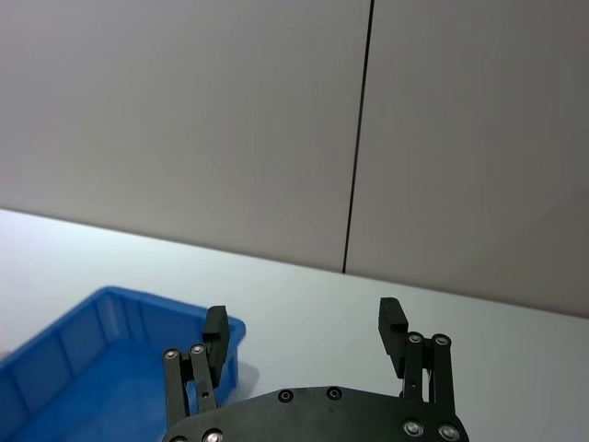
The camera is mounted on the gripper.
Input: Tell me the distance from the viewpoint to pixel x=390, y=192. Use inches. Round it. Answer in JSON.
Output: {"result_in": 20}
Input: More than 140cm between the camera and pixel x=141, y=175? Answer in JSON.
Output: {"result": false}
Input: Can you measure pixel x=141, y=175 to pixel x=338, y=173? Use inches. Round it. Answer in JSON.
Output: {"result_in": 13}
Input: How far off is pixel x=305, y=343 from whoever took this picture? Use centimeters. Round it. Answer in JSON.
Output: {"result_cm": 43}
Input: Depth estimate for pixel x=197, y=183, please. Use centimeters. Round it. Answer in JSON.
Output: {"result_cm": 59}
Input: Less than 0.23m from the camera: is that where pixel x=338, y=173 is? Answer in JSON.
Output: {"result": false}
